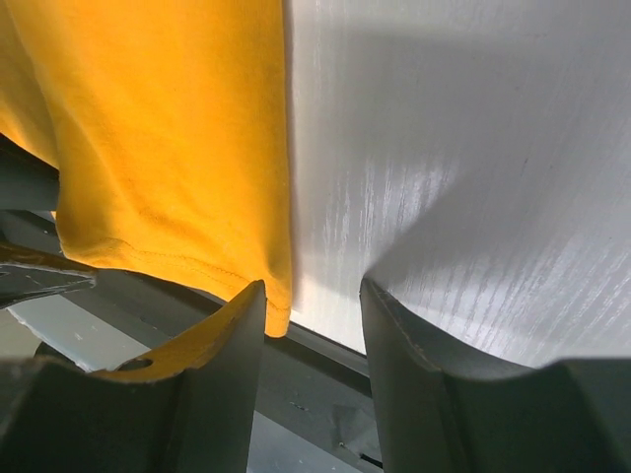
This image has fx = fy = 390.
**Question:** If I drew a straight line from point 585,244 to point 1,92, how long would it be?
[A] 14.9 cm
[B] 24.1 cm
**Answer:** B

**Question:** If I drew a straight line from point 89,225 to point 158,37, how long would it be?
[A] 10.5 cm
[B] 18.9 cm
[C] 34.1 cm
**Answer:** A

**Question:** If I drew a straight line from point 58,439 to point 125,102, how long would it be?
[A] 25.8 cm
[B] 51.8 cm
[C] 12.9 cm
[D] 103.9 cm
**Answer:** C

